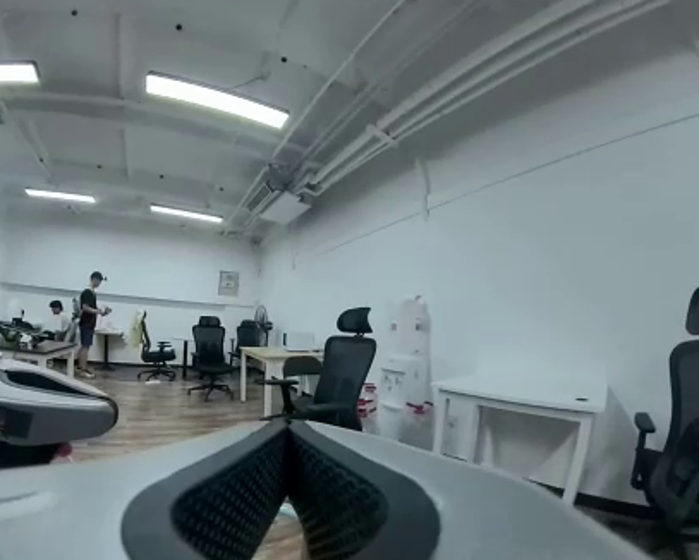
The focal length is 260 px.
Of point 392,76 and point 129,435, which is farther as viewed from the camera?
point 392,76

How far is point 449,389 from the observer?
4.509ft

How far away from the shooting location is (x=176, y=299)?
169.14 inches

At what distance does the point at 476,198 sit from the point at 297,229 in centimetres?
290.0

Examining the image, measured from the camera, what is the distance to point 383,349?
2.52m

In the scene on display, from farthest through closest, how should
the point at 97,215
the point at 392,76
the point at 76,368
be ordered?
the point at 97,215
the point at 76,368
the point at 392,76

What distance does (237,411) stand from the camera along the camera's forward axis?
101.39 inches

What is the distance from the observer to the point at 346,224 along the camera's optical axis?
10.662 feet

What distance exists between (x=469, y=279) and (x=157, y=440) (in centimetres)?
285.0

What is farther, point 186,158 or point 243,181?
point 243,181

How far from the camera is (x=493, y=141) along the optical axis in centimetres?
188.8

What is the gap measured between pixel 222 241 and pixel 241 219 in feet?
2.69

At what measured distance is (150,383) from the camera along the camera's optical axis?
9.784 ft

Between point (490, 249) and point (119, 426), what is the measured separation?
3456mm

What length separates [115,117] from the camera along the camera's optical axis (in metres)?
1.85

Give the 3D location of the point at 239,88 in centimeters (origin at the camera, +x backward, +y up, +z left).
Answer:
(-223.4, 205.3, 104.4)

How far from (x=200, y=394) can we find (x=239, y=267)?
2952 mm

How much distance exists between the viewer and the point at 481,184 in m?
1.96

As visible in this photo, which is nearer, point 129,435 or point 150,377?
point 129,435

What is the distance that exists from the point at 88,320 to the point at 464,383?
5.12m

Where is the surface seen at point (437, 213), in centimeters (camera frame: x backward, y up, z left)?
(-226.3, 57.2, -76.9)

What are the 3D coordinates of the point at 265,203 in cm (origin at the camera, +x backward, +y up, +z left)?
(-356.1, 113.4, 118.8)

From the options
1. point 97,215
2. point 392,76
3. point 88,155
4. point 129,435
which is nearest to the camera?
point 129,435
